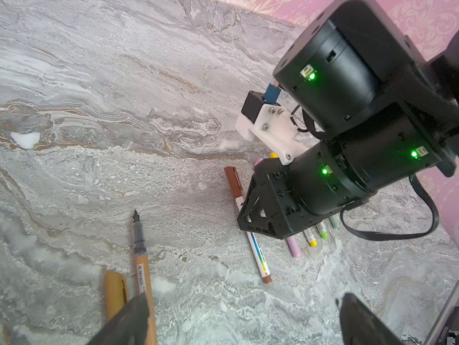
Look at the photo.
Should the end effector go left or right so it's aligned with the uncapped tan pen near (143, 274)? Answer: Left
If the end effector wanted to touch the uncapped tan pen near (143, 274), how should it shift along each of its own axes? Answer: 89 mm to the left / 92 mm down / 97 mm forward
